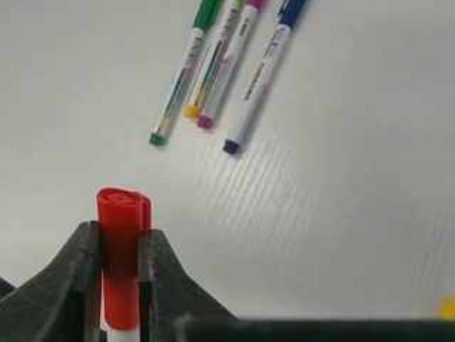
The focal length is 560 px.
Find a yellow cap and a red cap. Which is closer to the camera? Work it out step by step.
Yellow cap: pixel (452, 309), depth: about 28.0 cm
Red cap: pixel (125, 212), depth: about 14.2 cm
Comparison: 14.2 < 28.0
Answer: red cap
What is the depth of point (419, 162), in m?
0.32
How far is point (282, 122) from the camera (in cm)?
37.9
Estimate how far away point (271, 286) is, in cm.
34.4
